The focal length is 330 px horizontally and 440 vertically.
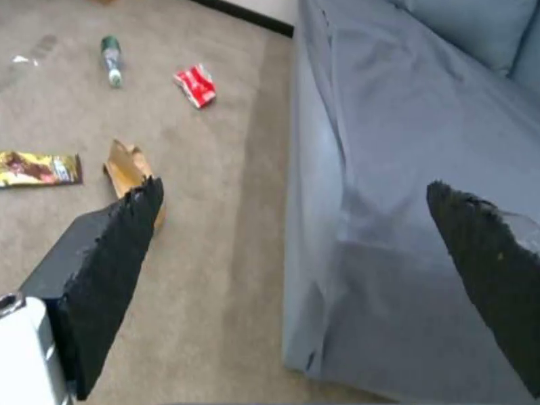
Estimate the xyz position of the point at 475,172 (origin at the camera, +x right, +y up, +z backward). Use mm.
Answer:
(281, 31, -442)

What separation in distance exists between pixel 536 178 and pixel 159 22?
135.9 centimetres

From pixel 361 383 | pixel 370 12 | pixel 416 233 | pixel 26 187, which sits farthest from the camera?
pixel 370 12

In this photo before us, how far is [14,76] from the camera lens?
85.6 centimetres

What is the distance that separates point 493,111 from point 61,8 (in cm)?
140.6

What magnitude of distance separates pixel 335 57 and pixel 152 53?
81.1cm

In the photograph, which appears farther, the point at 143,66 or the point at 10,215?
the point at 143,66

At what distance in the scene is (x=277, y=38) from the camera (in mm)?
1677

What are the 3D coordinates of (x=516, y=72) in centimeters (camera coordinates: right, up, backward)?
(75.6, 30.0, -98.5)

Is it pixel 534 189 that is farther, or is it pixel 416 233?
pixel 534 189

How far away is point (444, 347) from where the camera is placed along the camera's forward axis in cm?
37.9

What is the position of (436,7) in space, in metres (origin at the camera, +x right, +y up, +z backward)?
(0.584, 0.514, -1.124)

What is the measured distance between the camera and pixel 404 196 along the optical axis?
358 millimetres

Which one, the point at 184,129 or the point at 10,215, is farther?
the point at 184,129

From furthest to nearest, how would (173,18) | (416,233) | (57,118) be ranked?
(173,18), (57,118), (416,233)

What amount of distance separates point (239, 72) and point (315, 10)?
1.536ft

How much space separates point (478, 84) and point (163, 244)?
79.5cm

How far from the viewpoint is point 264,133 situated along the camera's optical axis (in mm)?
1030

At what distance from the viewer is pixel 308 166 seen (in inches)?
18.62

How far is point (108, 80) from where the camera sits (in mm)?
968

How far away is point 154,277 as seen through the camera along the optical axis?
23.30 inches

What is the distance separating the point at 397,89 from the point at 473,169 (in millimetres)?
180

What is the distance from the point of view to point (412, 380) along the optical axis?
40.6 centimetres
